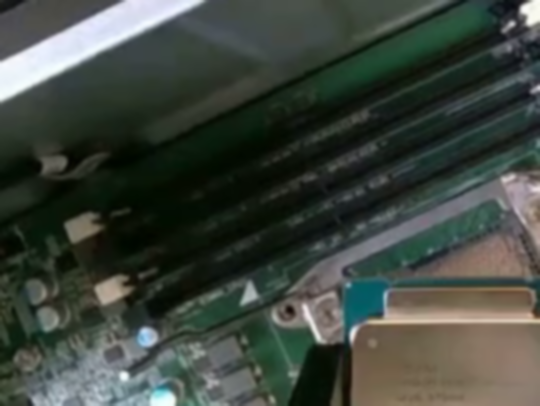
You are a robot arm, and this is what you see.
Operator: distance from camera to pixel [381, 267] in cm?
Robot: 24.3
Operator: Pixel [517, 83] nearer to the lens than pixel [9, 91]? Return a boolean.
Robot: False
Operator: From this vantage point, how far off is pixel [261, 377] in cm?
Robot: 25.5
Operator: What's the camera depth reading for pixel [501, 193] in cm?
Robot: 23.4
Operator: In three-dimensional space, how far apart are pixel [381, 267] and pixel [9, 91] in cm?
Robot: 16.0
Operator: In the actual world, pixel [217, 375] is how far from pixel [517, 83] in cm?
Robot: 13.1
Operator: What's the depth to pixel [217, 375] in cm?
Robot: 25.8
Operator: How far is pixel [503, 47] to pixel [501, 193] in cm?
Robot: 4.5
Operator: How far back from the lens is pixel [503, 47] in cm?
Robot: 23.1
